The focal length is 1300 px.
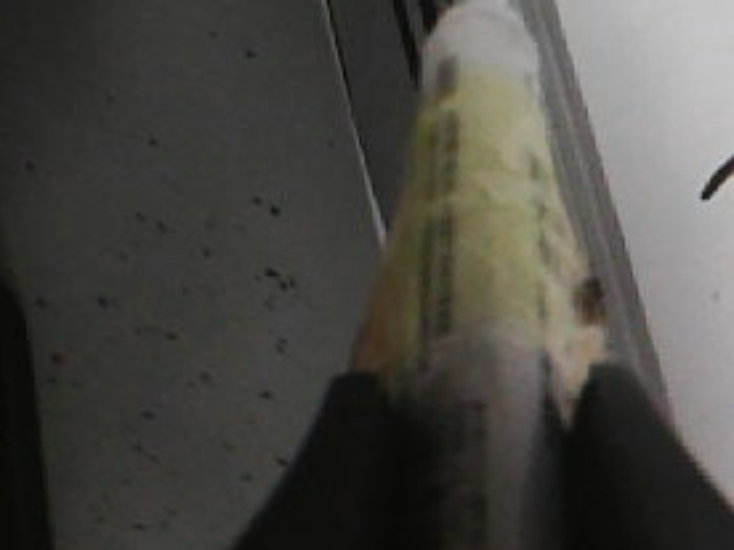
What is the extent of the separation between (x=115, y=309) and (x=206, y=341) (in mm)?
77

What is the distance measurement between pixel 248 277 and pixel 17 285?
181 millimetres

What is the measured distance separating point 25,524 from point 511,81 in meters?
0.898

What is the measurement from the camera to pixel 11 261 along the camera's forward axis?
3.571ft

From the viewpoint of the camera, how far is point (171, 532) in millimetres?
1063

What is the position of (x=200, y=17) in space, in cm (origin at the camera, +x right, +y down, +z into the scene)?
(-14.7, -22.7, 114.9)

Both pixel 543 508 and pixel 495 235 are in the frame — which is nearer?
pixel 543 508

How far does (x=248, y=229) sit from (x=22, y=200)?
0.183m

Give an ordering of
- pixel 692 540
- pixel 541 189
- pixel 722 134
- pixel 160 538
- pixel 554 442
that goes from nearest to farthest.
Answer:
pixel 692 540, pixel 554 442, pixel 541 189, pixel 722 134, pixel 160 538

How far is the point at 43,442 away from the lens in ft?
3.474

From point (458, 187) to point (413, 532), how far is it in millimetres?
44

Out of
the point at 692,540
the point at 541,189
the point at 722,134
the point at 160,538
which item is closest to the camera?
the point at 692,540

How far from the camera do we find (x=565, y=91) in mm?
288

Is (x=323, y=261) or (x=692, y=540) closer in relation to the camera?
(x=692, y=540)

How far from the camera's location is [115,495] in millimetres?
1063

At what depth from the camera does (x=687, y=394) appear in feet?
0.894

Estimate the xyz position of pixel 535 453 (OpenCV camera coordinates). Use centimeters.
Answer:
(1.4, 1.4, 10.8)

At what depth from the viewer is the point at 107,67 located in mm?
1131

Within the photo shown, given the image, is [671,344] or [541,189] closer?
[541,189]

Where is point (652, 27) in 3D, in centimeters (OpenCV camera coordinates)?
(6.1, -5.3, 27.3)

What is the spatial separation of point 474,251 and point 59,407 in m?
0.979

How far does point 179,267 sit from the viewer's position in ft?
3.618

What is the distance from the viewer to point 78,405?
1071 millimetres
